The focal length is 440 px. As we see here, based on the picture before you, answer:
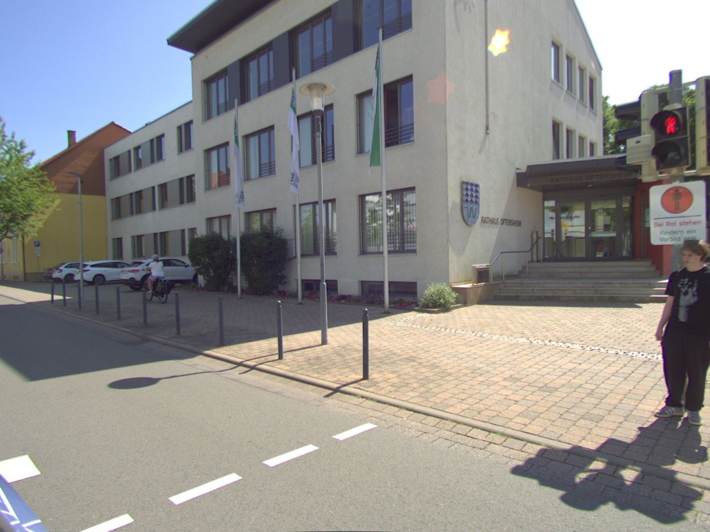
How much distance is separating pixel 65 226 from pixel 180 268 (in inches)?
794

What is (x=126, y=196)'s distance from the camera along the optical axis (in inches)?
1366

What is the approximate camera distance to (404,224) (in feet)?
45.3

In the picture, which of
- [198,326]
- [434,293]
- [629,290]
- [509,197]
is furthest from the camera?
[509,197]

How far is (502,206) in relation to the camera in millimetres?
14962

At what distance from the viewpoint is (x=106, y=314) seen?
13471 mm

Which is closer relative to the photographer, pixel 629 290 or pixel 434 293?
pixel 434 293

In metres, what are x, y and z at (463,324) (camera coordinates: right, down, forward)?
(2.40, 1.26, 9.79)

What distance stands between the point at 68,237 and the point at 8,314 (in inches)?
975

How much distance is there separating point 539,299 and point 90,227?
37.1 metres

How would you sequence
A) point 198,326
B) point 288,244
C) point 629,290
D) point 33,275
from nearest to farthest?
point 198,326, point 629,290, point 288,244, point 33,275

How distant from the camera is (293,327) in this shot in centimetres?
1009

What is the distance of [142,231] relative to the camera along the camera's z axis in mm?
32891

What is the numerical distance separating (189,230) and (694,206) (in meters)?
27.4

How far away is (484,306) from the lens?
12603mm

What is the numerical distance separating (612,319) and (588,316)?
51 centimetres

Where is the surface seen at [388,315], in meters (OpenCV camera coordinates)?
(0.85, 1.22, 11.19)

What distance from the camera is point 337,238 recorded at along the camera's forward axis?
16.1 metres

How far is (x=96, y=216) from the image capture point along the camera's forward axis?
123 feet

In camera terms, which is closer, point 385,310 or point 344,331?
point 344,331

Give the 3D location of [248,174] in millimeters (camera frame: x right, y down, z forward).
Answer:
(-4710, -3899, 19413)

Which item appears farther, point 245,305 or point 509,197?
point 509,197

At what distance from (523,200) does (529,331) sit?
8.86 meters
